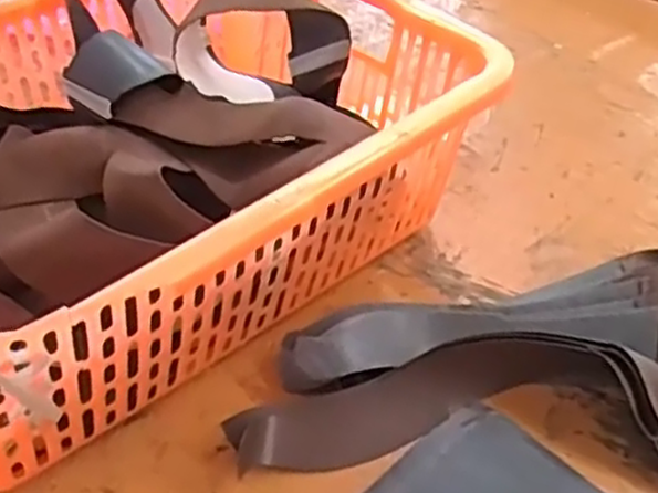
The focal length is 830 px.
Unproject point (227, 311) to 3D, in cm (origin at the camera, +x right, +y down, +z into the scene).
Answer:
(-6.1, 3.8, 50.0)

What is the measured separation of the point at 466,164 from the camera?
72.9 centimetres

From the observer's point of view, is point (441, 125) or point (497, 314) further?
point (497, 314)

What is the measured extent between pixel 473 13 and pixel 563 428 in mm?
572

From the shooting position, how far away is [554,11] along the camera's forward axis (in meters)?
0.996

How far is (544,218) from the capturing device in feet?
2.218

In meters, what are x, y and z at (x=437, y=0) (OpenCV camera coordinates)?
(0.130, -0.296, 0.987)

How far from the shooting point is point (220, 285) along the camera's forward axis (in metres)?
0.470

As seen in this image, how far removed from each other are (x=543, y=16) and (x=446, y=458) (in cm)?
67.2

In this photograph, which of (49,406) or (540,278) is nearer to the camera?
(49,406)

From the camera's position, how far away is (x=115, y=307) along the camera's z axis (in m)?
0.409

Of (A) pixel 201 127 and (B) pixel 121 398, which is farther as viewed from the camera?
(A) pixel 201 127

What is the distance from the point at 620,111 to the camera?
2.620ft

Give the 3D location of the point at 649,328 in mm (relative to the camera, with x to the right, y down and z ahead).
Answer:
(206, 52, 548)

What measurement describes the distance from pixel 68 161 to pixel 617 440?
389mm

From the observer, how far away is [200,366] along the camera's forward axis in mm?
525

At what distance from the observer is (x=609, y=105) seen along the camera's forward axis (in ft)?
2.647

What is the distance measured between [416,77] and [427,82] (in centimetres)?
1.1

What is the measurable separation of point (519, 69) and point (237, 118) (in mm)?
394

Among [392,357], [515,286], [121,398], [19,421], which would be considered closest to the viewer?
[19,421]

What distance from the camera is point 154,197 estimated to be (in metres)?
0.518

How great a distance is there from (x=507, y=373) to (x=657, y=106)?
0.400m

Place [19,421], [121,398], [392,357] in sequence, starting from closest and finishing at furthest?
[19,421] → [121,398] → [392,357]
